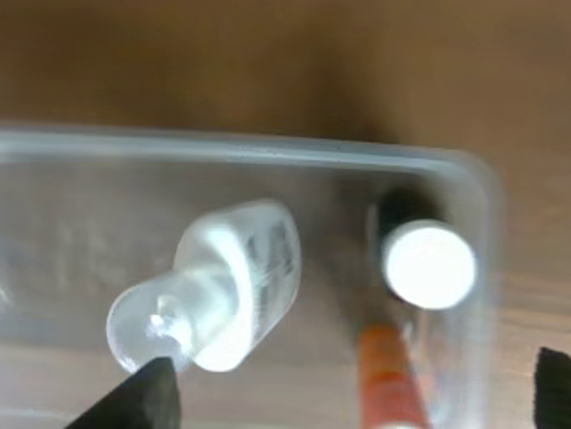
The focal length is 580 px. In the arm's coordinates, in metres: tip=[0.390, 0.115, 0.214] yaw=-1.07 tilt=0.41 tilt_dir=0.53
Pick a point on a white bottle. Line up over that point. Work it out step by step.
White bottle: pixel (200, 314)
Where the gripper would land: (341, 233)
Error right in the picture ≈ -0.045 m
Error up in the picture ≈ -0.011 m
Picture right, in the arm's axes = (cos(yaw), sin(yaw)) = (cos(-1.07), sin(-1.07)) = (0.480, -0.877)
Picture up, in the arm's axes = (-sin(yaw), cos(yaw)) = (0.877, 0.480)
Move = error right × picture right + error up × picture up = -0.045 × (0.480, -0.877) + (-0.011) × (0.877, 0.480) = (-0.031, 0.034) m
Target = tip + move = (0.390, 0.115) + (-0.031, 0.034) = (0.359, 0.149) m
Distance to move = √((-0.031)² + 0.034²) = 0.046 m
Already lined up (within 0.02 m)? 0.046 ≥ 0.02, so no
